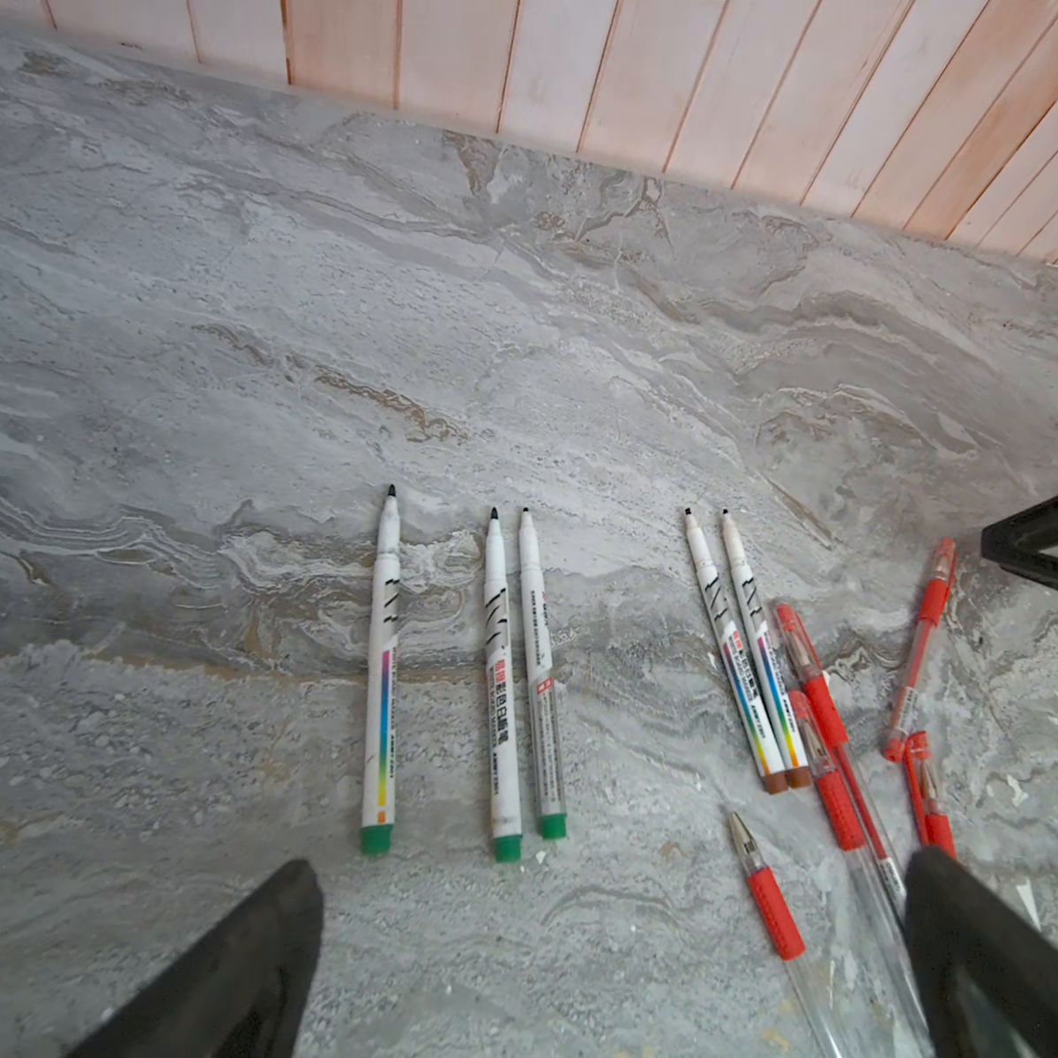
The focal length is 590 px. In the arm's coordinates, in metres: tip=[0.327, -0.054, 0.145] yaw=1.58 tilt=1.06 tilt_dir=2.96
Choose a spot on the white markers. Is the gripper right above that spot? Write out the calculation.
White markers: pixel (540, 677)
Spot straight below the gripper: (489, 909)
Gap right in the picture ~ 0.010 m
Gap up in the picture ~ 0.073 m
Picture right, in the arm's axes = (cos(yaw), sin(yaw)) = (cos(1.58), sin(1.58)) = (-0.009, 1.000)
Picture up, in the arm's axes = (-sin(yaw), cos(yaw)) = (-1.000, -0.009)
Move = gap right * picture right + gap up * picture up = 0.010 * (-0.009, 1.000) + 0.073 * (-1.000, -0.009) = (-0.073, 0.009) m
Target = tip + move = (0.327, -0.054) + (-0.073, 0.009) = (0.254, -0.045) m
Distance to move = sqrt((-0.073)**2 + 0.009**2) = 0.074 m
Lined up (within 0.02 m)? 0.074 >= 0.02, so no
